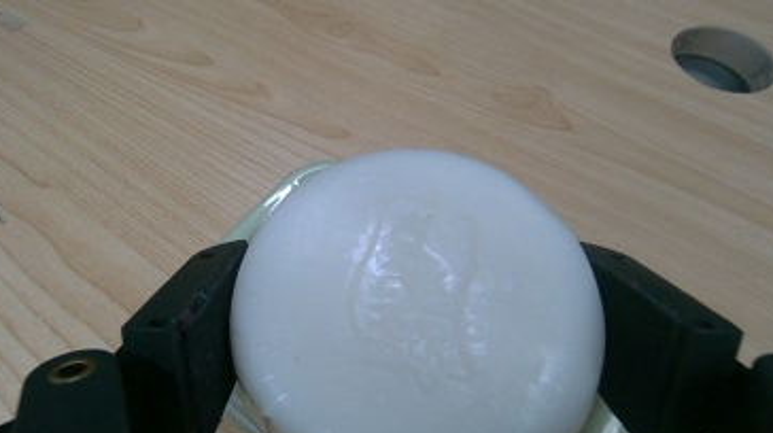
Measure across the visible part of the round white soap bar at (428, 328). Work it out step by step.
Real size ≈ 6.0 cm
Opposite edges: (232, 328), (602, 328)
Size in the image = 602 - 232 = 370 px
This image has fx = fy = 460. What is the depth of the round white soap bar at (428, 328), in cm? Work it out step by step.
Distance = focal length × real size / size in the image = 460 × 6.0 / 370 = 7.5 cm
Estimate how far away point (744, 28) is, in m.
0.242
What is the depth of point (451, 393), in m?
0.067
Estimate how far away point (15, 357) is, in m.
0.156
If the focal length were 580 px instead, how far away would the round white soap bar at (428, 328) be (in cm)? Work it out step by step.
Distance = focal length × real size / size in the image = 580 × 6.0 / 370 = 9.4 cm
